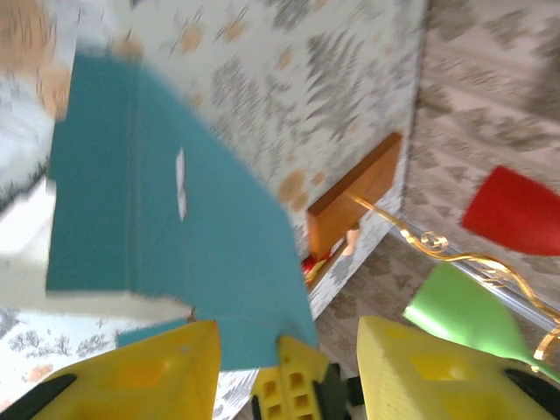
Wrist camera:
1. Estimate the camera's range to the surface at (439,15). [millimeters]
425 millimeters
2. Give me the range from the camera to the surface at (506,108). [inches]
18.2 inches
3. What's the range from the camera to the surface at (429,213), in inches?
31.3 inches
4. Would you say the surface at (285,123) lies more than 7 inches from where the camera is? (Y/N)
Y
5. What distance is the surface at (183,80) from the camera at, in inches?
9.0 inches
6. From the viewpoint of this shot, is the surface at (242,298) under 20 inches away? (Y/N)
Y
